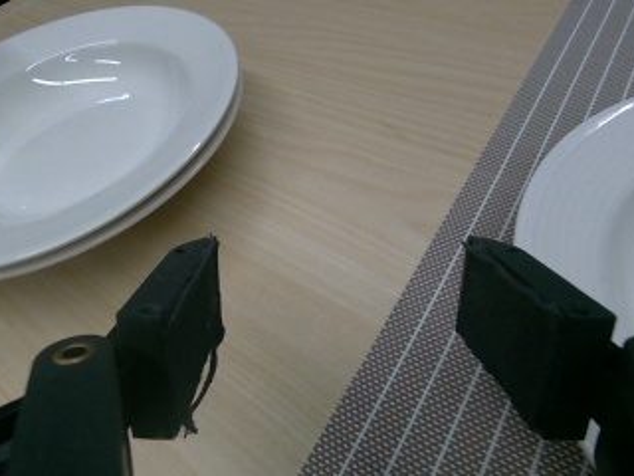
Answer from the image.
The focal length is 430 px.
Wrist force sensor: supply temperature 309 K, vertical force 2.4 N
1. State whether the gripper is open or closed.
Open
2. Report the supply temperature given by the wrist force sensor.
The supply temperature is 309 K.
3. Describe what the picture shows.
A black two-fingered gripper is above a light wooden table, with stacked white dishes on the left and another white dish on a grey striped mat on the right.
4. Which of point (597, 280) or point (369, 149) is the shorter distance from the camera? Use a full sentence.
Out of point (597, 280) and point (369, 149), closest to the camera is point (597, 280).
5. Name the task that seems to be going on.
Possibly setting or clearing a table
